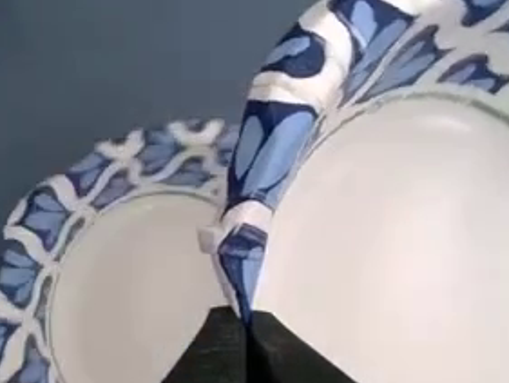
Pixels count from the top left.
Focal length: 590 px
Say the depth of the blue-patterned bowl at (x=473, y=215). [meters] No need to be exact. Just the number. 0.17
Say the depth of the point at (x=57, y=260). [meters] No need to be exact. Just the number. 0.24
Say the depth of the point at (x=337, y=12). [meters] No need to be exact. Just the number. 0.13
